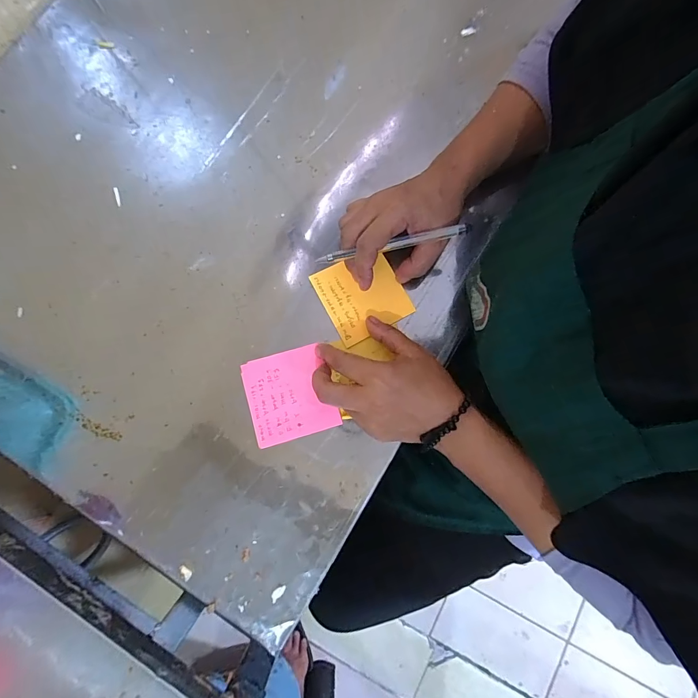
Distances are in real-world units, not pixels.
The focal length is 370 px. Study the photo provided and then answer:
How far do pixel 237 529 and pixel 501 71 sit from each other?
0.522 metres

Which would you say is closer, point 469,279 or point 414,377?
point 414,377

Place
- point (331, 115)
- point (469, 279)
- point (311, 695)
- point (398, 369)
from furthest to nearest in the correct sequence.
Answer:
point (311, 695)
point (331, 115)
point (469, 279)
point (398, 369)

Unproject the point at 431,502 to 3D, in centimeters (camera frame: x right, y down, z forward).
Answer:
(9.9, 18.2, 44.0)

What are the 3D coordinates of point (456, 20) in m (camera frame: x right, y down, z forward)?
(0.118, -0.360, 0.403)

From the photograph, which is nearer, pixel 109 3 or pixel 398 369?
pixel 398 369

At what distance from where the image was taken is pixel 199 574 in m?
0.312

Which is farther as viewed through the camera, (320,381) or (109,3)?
(109,3)

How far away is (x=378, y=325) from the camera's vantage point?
33.3cm

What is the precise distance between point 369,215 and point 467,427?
19.5 centimetres

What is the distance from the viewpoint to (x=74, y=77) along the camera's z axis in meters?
0.414

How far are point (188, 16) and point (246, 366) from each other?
0.433 meters

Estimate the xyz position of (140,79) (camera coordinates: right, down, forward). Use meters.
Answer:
(-0.234, -0.302, 0.412)

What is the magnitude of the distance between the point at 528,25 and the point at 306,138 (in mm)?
272

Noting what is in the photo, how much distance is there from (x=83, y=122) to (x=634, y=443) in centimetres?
57.2

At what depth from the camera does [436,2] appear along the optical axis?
1.340 ft

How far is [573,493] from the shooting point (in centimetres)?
25.2

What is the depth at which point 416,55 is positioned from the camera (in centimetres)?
39.7

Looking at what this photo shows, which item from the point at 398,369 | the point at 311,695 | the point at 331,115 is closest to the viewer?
the point at 398,369

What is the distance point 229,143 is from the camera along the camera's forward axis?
38.6cm

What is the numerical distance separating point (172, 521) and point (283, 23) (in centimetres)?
53.1

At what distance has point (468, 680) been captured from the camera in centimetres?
88.9

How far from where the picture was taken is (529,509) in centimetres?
29.7
